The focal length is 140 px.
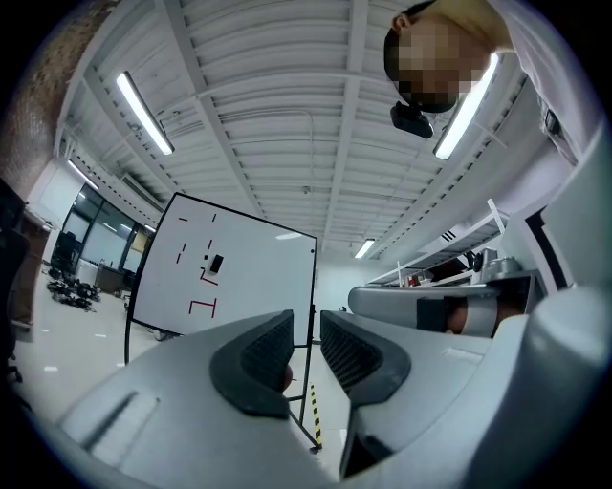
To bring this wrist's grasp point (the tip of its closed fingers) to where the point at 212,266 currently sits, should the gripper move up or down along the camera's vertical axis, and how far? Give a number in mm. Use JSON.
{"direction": "down", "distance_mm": 103}

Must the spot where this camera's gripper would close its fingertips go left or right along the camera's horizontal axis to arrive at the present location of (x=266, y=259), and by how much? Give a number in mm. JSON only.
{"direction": "left", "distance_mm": 300}

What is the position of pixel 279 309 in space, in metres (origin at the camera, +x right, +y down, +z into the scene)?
(-0.188, 0.473, 0.947)

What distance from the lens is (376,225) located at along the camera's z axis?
3.281 m

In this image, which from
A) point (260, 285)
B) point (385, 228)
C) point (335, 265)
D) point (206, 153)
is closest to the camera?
point (260, 285)

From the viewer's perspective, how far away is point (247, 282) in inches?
35.63

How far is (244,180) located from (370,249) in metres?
3.907

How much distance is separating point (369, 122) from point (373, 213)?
1.894m

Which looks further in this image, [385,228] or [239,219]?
[385,228]

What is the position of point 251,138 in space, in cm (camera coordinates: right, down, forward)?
(-72.1, -138.7, 159.6)

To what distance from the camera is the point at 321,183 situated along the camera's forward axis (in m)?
2.305

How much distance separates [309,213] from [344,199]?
0.885 meters

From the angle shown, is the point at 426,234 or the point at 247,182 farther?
the point at 426,234

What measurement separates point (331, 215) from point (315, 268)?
1.825 meters

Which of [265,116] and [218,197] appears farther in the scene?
[218,197]

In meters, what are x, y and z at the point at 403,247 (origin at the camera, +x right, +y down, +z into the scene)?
(2.719, 0.147, 3.633)

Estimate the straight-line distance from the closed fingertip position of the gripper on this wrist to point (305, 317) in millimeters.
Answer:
1045

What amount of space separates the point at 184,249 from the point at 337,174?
1.898 meters

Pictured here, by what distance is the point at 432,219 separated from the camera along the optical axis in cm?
246.4

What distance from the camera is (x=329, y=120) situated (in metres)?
1.345

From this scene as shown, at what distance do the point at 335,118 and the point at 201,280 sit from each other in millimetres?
1975

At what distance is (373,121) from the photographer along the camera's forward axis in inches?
49.36

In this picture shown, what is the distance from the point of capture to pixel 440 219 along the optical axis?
230.9 centimetres

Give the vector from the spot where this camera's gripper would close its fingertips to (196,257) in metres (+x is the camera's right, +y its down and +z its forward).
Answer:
(-0.709, 0.041, 0.679)

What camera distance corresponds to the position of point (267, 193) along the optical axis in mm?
2661

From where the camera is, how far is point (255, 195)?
8.996 feet

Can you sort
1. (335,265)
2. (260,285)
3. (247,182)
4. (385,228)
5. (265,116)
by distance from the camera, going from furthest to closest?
1. (335,265)
2. (385,228)
3. (247,182)
4. (265,116)
5. (260,285)
